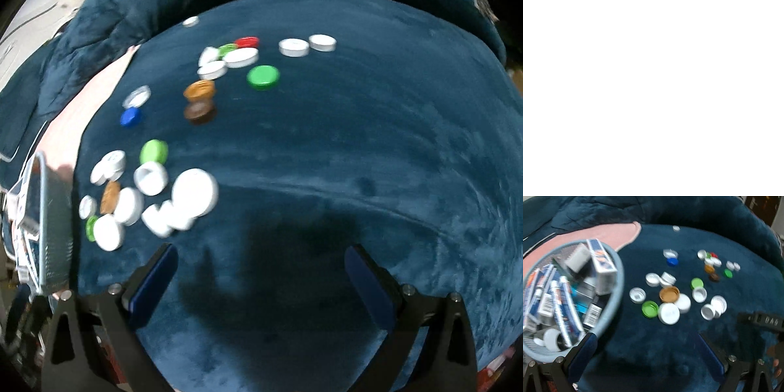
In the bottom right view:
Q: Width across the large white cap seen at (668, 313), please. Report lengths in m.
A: Approximately 0.040 m
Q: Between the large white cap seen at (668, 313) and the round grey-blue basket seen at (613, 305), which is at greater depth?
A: The large white cap
